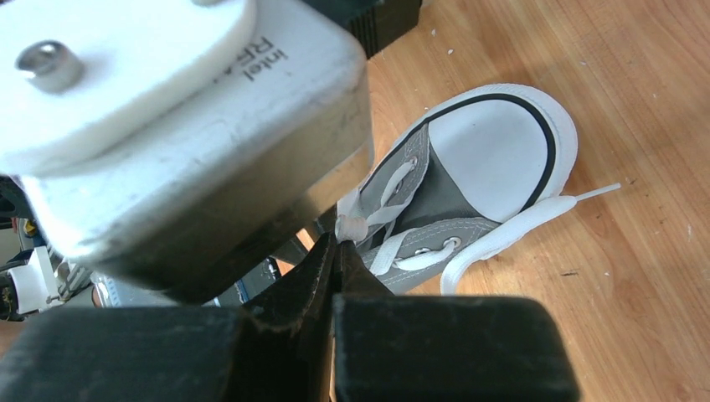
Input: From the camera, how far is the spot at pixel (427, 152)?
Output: That's 7.8 inches.
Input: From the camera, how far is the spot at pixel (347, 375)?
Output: That's 1.2 inches.
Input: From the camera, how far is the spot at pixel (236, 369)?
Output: That's 1.5 inches.
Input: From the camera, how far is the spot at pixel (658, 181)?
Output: That's 6.7 inches.
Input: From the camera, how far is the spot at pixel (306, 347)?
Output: That's 2.5 inches.
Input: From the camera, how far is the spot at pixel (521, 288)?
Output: That's 8.5 inches.
